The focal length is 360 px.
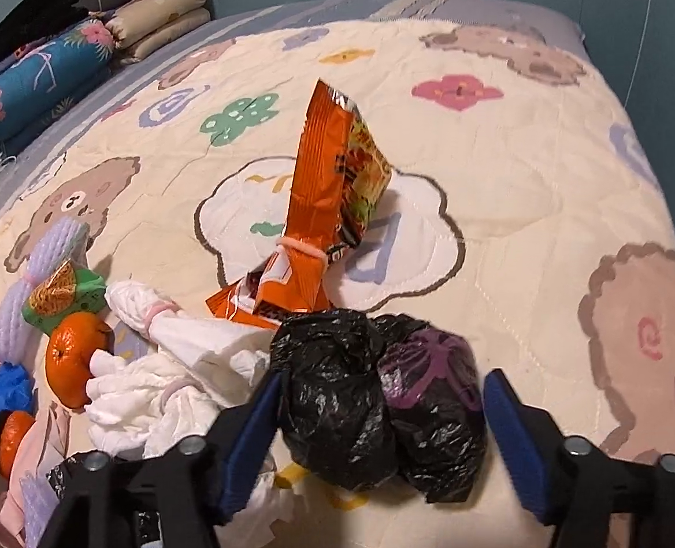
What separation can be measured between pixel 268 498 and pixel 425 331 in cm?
8.4

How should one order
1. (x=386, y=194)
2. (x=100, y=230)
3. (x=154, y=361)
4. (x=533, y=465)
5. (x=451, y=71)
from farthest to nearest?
1. (x=451, y=71)
2. (x=100, y=230)
3. (x=386, y=194)
4. (x=154, y=361)
5. (x=533, y=465)

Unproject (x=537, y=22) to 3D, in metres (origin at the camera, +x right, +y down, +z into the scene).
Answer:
(0.513, -0.702, 0.674)

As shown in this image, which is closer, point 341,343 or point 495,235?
point 341,343

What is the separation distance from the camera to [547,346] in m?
0.14

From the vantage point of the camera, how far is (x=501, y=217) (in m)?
0.19

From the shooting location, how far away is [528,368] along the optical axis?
5.24 inches

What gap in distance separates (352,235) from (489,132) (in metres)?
0.15

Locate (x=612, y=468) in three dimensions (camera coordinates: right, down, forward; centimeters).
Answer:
(6.1, 4.5, 5.4)

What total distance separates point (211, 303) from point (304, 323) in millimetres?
91

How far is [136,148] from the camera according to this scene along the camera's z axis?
1.268 feet

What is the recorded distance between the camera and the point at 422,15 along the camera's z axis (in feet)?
2.45

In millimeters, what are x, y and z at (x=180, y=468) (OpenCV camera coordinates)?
(-37, 43, 66)

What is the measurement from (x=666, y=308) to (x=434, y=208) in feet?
0.50

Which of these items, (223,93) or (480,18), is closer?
(223,93)

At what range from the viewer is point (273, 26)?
930 mm

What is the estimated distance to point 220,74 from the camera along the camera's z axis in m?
0.48

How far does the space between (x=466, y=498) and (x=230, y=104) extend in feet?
1.43

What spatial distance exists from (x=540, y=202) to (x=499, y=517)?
0.18 meters

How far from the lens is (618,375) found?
117 millimetres

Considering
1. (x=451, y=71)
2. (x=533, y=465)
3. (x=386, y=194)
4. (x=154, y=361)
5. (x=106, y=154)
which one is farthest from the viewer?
(x=106, y=154)

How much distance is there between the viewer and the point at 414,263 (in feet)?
0.60

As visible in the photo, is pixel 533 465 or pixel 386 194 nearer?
pixel 533 465
